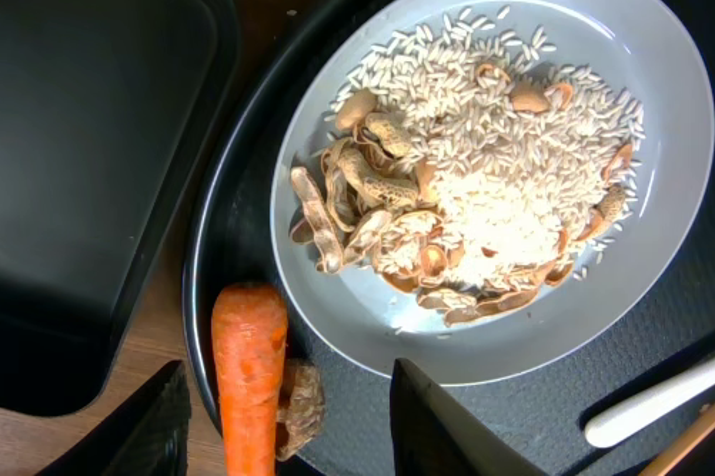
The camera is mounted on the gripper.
> Tell me whether the jaws would still fall short of the white plate located at <614, 29> once pushed 4 inches along their axis.
Yes
> Tell me whether the jaws would still fall short of the carrot located at <250, 309> once pushed 2 inches along their axis.
Yes
> is the carrot located at <250, 309> left of the jaws
Yes
> Is the white plate located at <614, 29> found on the right side of the jaws from the camera's view?
Yes
> Point the gripper at the white plate located at <614, 29>: going by the camera picture, up or down? Use a full sentence.
In this camera frame, the fingers aim at the white plate located at <614, 29> once they move up.
